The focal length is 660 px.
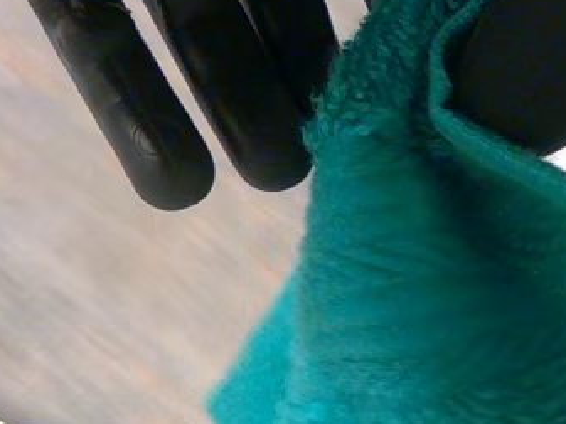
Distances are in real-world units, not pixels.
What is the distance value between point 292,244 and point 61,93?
0.830 feet

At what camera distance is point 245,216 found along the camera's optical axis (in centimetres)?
64.1

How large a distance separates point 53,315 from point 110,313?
51 millimetres

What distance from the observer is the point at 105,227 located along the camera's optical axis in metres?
0.630

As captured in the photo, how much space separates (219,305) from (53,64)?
268mm

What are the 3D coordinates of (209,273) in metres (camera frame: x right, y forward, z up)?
(-0.069, 0.644, -0.058)

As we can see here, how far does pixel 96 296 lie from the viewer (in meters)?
0.637

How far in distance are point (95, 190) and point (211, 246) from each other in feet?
0.386

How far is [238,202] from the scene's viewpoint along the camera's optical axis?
2.096ft

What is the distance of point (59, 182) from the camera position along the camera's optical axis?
622 mm

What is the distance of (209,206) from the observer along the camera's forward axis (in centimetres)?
63.7

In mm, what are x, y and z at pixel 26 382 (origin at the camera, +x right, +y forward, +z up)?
(-236, 639, -158)

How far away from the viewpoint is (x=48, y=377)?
64.0 cm

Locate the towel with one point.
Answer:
(548, 376)

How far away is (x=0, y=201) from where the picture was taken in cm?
61.9
